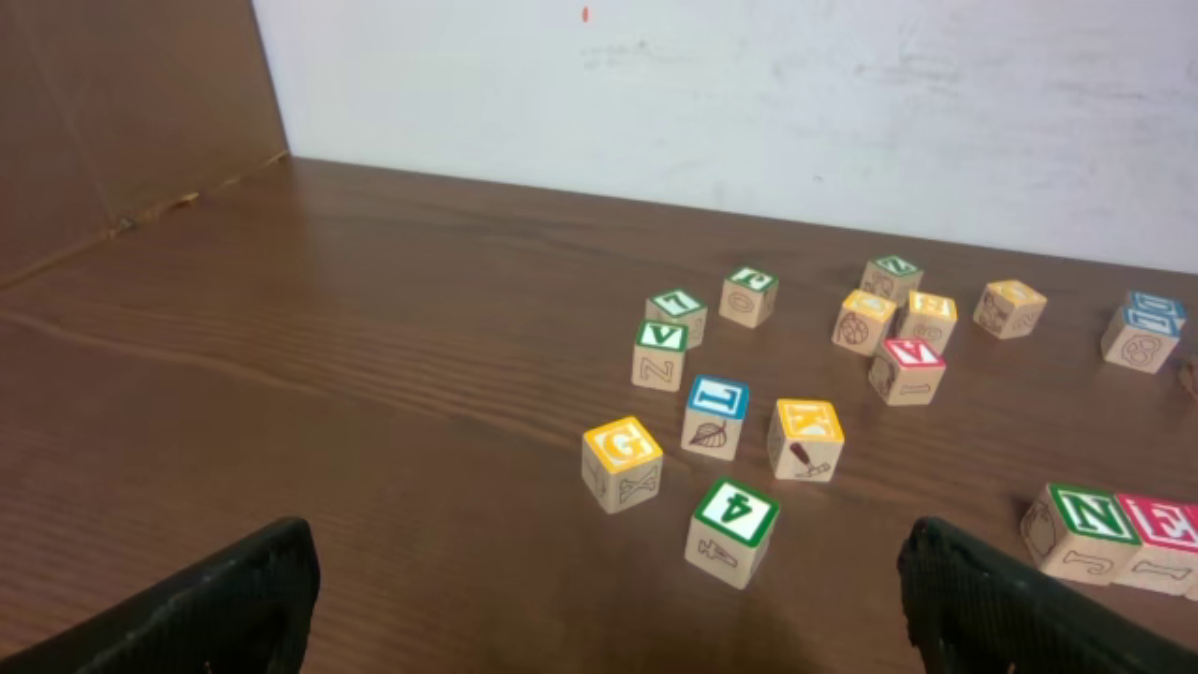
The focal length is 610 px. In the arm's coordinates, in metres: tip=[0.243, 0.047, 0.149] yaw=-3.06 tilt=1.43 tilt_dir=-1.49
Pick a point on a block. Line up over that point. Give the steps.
Block: pixel (734, 517)
Going straight down, the gripper lands: below the image
Error right in the image ≈ 0.063 m
Error up in the image ≈ 0.113 m
Image right, in the arm's axes = (cos(yaw), sin(yaw)) = (cos(-3.06), sin(-3.06)) = (-0.997, -0.082)
Image up, in the arm's axes = (-sin(yaw), cos(yaw)) = (0.082, -0.997)
Move = error right · image right + error up · image up = 0.063 · (-0.997, -0.082) + 0.113 · (0.082, -0.997) = (-0.054, -0.118) m
Target = tip + move = (0.243, 0.047) + (-0.054, -0.118) = (0.189, -0.071) m
Distance to move = √((-0.054)² + (-0.118)²) = 0.130 m
Lined up before moving (within 0.02 m)? 0.130 ≥ 0.02, so no
